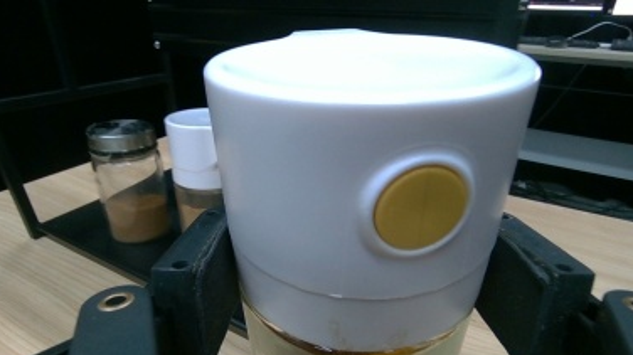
- Taking depth into account, what's the distance between the steel-lidded jar at [123, 153] and the white lid at [189, 127]? In meters, please.
= 0.095
- Guess the length of the steel-lidded jar at [123, 153]. In meters, please.
= 0.105
